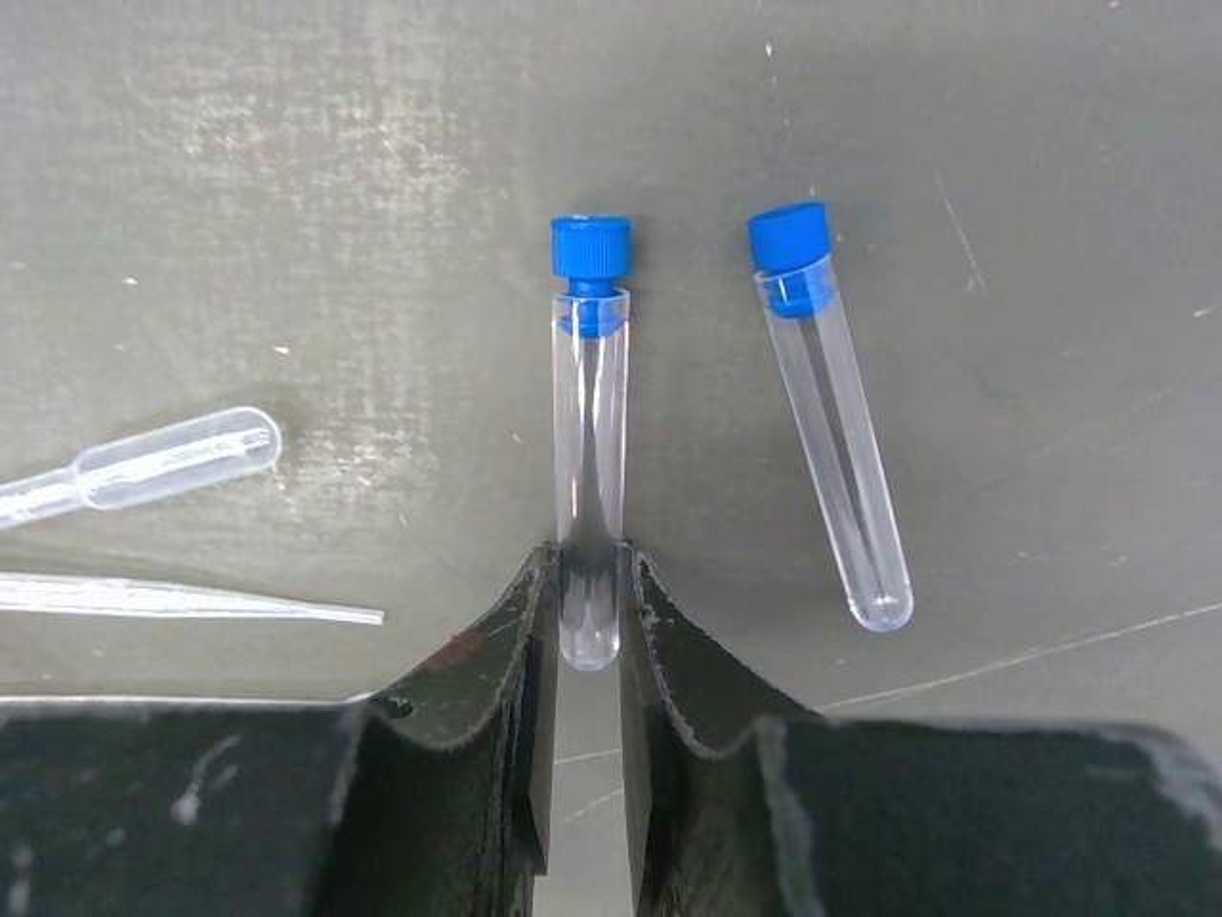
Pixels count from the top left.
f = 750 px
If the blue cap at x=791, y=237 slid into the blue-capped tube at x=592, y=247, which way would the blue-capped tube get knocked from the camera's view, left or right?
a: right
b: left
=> b: left
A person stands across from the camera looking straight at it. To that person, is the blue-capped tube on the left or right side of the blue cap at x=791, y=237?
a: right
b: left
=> a: right
